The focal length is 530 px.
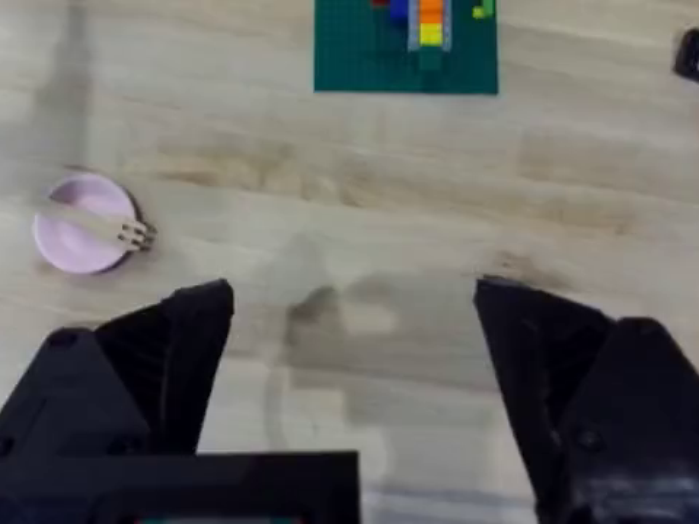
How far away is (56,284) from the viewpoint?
43.0cm

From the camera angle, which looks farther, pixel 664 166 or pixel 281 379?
pixel 664 166

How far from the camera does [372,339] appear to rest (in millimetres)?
437

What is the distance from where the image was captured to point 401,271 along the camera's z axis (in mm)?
444

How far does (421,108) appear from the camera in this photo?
0.458m

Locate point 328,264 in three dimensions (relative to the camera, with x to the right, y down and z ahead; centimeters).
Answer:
(-1.8, 0.2, 44.2)

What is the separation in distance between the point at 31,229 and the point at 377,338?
0.972ft

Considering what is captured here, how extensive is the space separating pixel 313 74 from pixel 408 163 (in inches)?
4.41

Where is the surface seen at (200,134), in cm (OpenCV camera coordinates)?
(-12.6, -10.8, 44.7)

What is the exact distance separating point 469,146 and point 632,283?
181 millimetres

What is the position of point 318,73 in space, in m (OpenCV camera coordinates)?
(-0.027, -0.163, 0.456)

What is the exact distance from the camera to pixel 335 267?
0.442 metres

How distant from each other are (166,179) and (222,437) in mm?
215

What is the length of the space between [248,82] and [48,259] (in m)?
0.217

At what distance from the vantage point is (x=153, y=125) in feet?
1.463

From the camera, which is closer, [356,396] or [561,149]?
[356,396]

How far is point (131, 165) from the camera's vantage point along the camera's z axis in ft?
1.450

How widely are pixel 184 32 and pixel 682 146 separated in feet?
1.461

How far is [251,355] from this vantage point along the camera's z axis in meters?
0.432

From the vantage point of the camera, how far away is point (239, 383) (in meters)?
0.429

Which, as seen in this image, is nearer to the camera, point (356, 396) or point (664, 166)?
point (356, 396)
